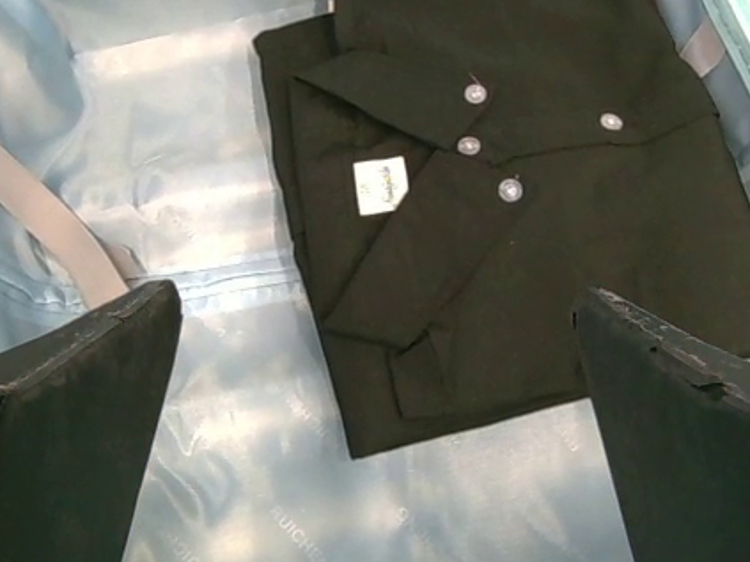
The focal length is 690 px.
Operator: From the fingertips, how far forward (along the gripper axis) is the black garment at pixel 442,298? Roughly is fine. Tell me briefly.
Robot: 11 cm forward.
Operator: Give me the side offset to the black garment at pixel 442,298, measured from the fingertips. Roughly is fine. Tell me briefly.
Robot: Best guess: 3 cm to the right.
